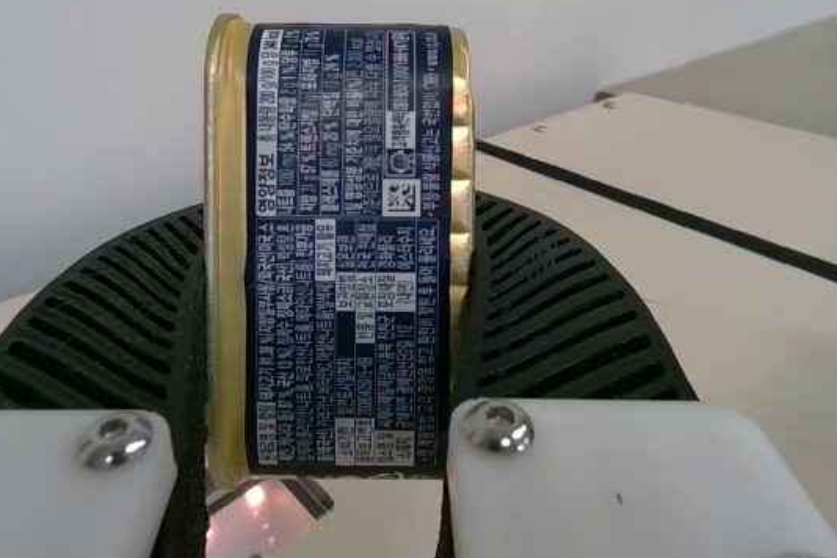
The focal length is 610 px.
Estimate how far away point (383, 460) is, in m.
0.104
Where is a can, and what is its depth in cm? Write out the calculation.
Pixel: (340, 126)
Edge pixels: (339, 25), (339, 475)
Size in the image = 475 − 25 = 450 px
Physical size ≈ 7.8 cm
Distance = focal length × physical size ÷ size in the image = 610 × 7.8 ÷ 450 = 10.6 cm
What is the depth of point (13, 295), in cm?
43.9
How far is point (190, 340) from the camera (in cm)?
8.9
